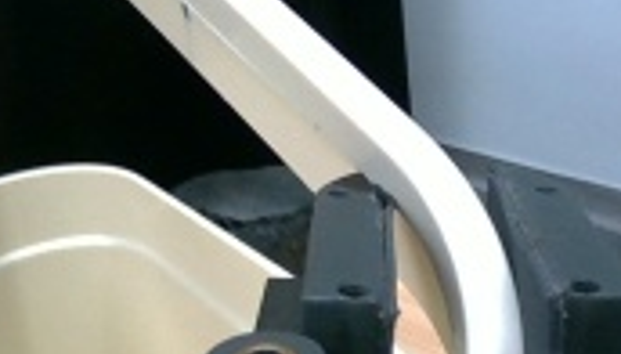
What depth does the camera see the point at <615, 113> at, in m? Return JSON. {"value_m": 1.59}
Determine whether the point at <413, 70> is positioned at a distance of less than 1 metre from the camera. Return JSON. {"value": false}
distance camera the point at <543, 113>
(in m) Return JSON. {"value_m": 1.72}
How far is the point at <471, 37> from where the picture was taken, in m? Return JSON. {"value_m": 1.78}
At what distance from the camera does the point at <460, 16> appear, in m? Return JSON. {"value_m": 1.77}
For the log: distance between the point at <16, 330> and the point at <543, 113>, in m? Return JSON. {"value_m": 1.61}
